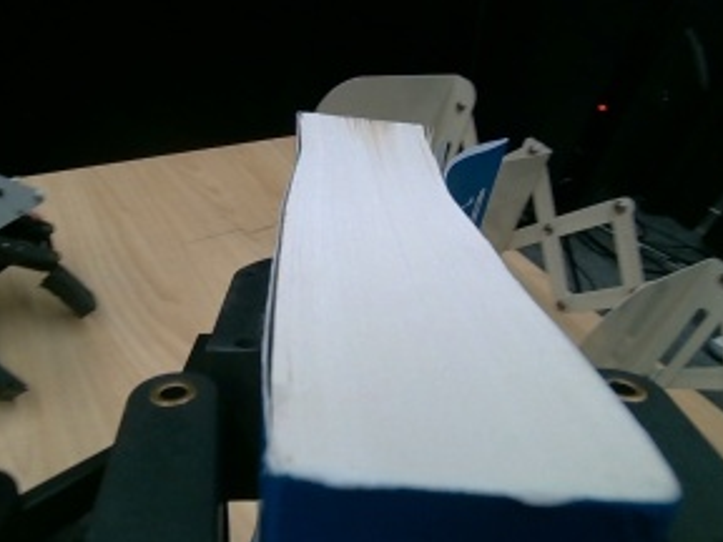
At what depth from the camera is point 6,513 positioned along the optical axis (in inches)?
2.27

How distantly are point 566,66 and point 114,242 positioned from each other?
1.394m

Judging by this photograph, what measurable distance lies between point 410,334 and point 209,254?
17.06 inches

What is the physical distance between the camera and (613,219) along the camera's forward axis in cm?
38.2

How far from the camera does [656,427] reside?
74 mm

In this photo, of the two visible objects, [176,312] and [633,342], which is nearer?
[633,342]

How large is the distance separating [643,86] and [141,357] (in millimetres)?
1516

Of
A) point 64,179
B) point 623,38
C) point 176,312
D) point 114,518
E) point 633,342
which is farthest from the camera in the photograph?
point 623,38

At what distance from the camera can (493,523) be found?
0.054 m

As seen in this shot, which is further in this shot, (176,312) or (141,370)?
(176,312)

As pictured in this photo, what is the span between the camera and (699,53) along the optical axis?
1.376 m

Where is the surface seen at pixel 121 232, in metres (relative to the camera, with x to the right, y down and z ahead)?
(-0.216, -0.035, 0.475)

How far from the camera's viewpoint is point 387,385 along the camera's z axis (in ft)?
0.203

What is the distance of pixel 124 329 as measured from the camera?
39.6 centimetres

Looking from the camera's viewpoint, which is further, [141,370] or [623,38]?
[623,38]

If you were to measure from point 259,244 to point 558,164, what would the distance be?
4.457ft

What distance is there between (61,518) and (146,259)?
418mm

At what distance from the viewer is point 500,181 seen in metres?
0.392

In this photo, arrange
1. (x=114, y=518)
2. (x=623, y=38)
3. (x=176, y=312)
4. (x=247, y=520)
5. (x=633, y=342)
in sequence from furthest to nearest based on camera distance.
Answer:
(x=623, y=38) > (x=176, y=312) > (x=633, y=342) > (x=247, y=520) > (x=114, y=518)

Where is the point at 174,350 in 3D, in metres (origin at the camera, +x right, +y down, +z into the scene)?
(-0.137, 0.058, 0.393)

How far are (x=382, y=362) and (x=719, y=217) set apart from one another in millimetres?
2159

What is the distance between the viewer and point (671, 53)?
1.398 metres

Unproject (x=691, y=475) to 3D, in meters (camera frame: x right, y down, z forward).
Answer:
(0.038, 0.024, 0.066)
